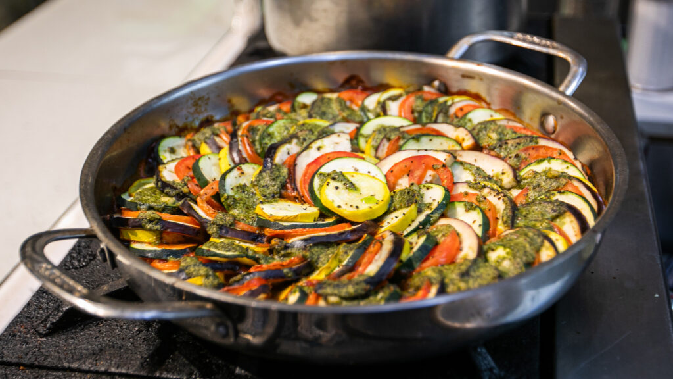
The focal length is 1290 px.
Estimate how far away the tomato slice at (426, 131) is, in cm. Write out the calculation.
Edges: (402, 130), (441, 132)
Actual span: about 2.9 cm
Span in pixels = sqrt((441 - 402)^2 + (132 - 130)^2) = 39 px
Depth = focal length * actual span / span in pixels = 1290 * 2.9 / 39 = 95.9 cm
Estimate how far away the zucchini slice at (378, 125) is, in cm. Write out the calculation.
Edges: (357, 148), (409, 120)
Actual span: about 4.4 cm
Span in pixels = sqrt((409 - 357)^2 + (148 - 120)^2) = 59 px
Depth = focal length * actual span / span in pixels = 1290 * 4.4 / 59 = 96.2 cm
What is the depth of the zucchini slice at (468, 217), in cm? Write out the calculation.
Edges: (446, 207), (488, 236)
Actual span: about 3.4 cm
Span in pixels = sqrt((488 - 446)^2 + (236 - 207)^2) = 51 px
Depth = focal length * actual span / span in pixels = 1290 * 3.4 / 51 = 86.0 cm
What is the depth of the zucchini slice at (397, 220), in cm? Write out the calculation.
Edges: (378, 229), (417, 214)
Actual span: about 2.8 cm
Span in pixels = sqrt((417 - 378)^2 + (229 - 214)^2) = 42 px
Depth = focal length * actual span / span in pixels = 1290 * 2.8 / 42 = 86.0 cm
